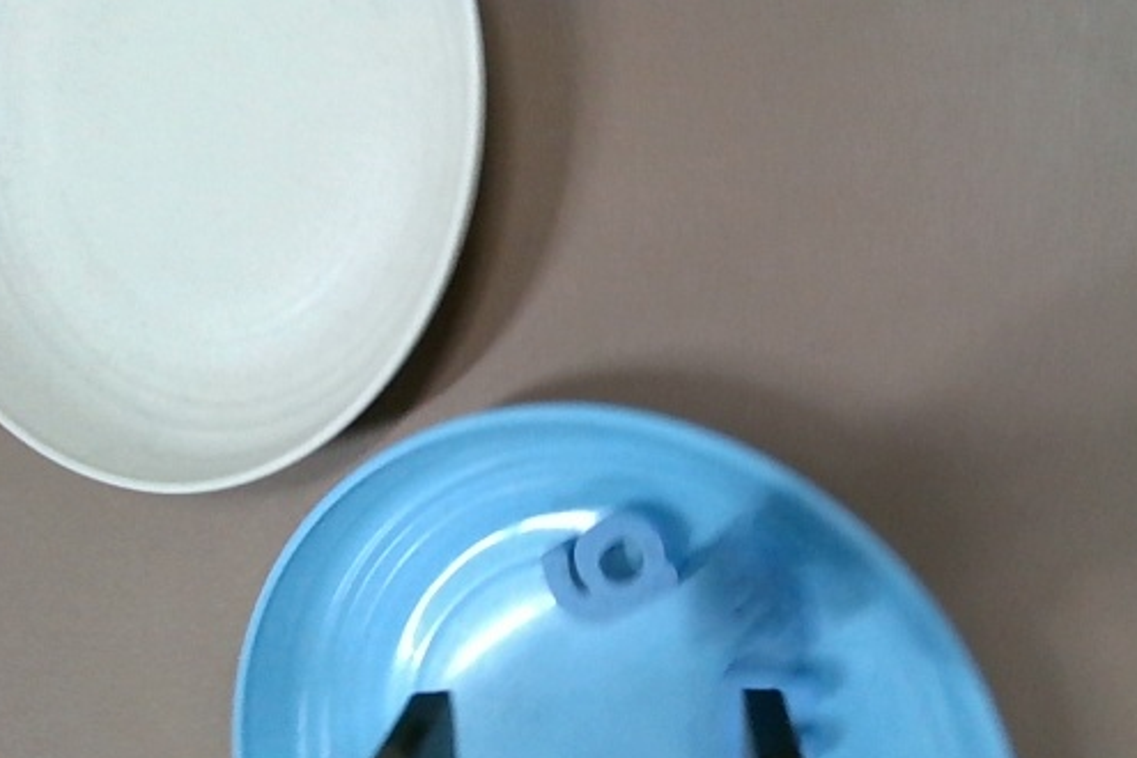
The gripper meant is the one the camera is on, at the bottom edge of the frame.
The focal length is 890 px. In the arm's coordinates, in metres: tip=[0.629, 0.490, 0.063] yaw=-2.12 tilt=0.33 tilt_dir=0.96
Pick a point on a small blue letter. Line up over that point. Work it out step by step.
Small blue letter: pixel (612, 566)
Going straight down, the gripper lands at: (684, 627)
Error right in the picture ≈ -0.017 m
Error up in the picture ≈ 0.015 m
Picture right, in the arm's axes = (cos(yaw), sin(yaw)) = (cos(-2.12), sin(-2.12)) = (-0.522, -0.853)
Picture up, in the arm's axes = (-sin(yaw), cos(yaw)) = (0.853, -0.522)
Move = error right * picture right + error up * picture up = -0.017 * (-0.522, -0.853) + 0.015 * (0.853, -0.522) = (0.022, 0.007) m
Goal = tip + move = (0.629, 0.490) + (0.022, 0.007) = (0.651, 0.497) m
Length of the move = sqrt(0.022^2 + 0.007^2) = 0.023 m
Lined up before the move (within 0.02 m)? 0.023 >= 0.02, so no
